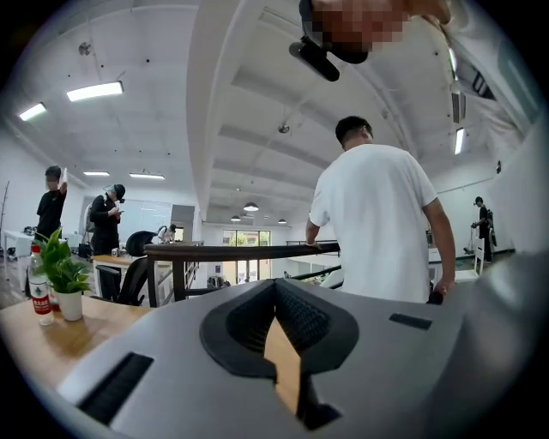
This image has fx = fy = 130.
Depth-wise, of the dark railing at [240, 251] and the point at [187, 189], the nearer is the dark railing at [240, 251].
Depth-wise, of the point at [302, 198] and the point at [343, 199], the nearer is the point at [343, 199].
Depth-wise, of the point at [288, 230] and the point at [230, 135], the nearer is the point at [230, 135].
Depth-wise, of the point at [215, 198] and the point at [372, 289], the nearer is the point at [372, 289].
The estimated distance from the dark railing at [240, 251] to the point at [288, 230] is 6.22 m.
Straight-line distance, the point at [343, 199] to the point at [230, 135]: 3.47 m.
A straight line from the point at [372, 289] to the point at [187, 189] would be 5.73 m long.
